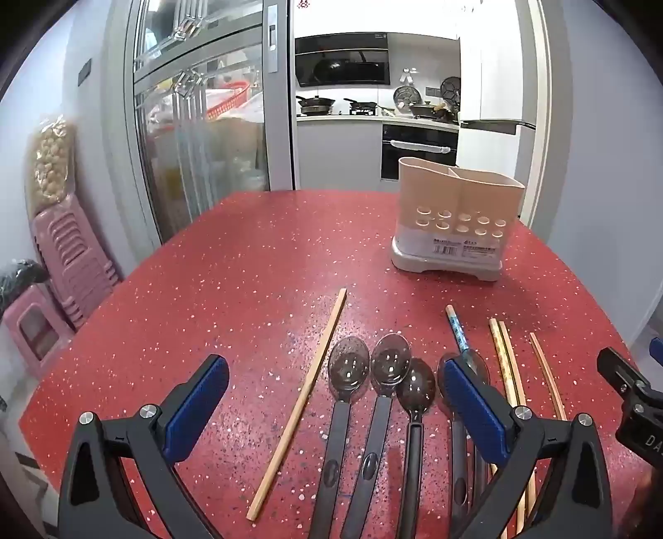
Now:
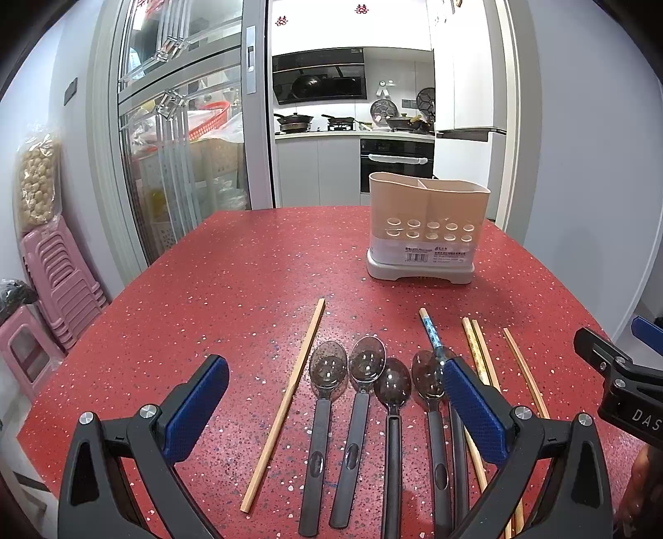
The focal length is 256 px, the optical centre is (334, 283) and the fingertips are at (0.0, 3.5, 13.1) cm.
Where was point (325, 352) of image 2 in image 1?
[346, 348]
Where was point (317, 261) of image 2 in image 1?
[339, 247]
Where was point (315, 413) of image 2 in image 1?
[332, 417]
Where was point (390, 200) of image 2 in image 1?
[421, 187]
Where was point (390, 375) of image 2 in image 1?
[414, 377]
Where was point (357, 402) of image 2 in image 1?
[378, 406]
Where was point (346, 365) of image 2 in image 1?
[368, 364]
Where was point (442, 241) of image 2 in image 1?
[472, 235]
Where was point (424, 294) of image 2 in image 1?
[451, 289]
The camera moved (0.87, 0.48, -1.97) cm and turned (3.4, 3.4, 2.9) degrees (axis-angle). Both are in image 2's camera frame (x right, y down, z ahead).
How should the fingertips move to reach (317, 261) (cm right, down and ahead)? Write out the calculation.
Same point in image 1: (339, 247)
Lens distortion: small
With the camera's turn undone = (339, 247) rotated by (-3.4, -3.4, -2.9) degrees = (322, 263)
Disparity in x = 322 − 317 = 5 px, too small to triangulate
Depth ≈ 39.0 cm
Right of the camera ≈ -2.5 cm
Down from the camera ≈ -3.5 cm
From the fingertips = (right, down, depth) − fingertips = (-2.5, -3.5, 39.0) − (0.0, 3.5, 13.1) = (-2.5, -7.0, 25.9) cm
Between the fingers? no
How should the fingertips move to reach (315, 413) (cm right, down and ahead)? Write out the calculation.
Same point in image 1: (332, 417)
Lens distortion: noticeable, but triangulation still works here
With the camera's turn undone = (332, 417) rotated by (-3.4, -3.4, -2.9) degrees = (324, 438)
Disparity in y = 438 − 413 = 25 px
Pixels from centre = 438 − 283 = 155 px
Depth = (focal length × move down − pixels from centre × move ahead) / disparity = (256 × 0.48 − 155 × (-1.97)) / 25 = (122.88 − (-305.35)) / 25 = 428.23 / 25 = 17.1 cm
Right of the camera ≈ -1.4 cm
Down from the camera ≈ 9.6 cm
From the fingertips = (right, down, depth) − fingertips = (-1.4, 9.6, 17.1) − (0.0, 3.5, 13.1) = (-1.4, 6.1, 4.0) cm
Between the fingers? no
